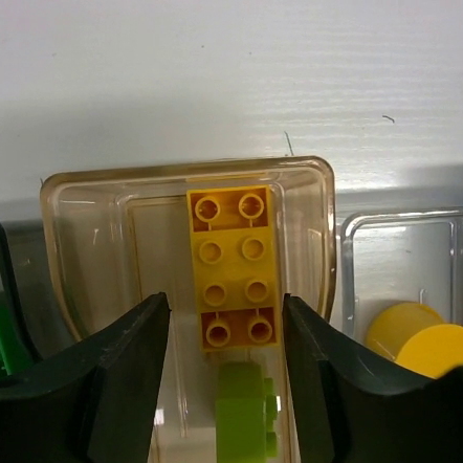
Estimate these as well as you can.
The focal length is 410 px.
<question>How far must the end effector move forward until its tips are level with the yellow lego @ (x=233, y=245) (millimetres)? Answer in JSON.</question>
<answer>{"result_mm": 18}</answer>
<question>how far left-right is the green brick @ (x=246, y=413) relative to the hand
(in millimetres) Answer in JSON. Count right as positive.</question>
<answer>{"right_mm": 8}</answer>
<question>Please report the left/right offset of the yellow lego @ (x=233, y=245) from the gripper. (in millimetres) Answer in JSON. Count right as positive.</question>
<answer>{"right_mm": 3}</answer>
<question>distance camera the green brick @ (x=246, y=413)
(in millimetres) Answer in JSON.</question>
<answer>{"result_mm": 154}</answer>
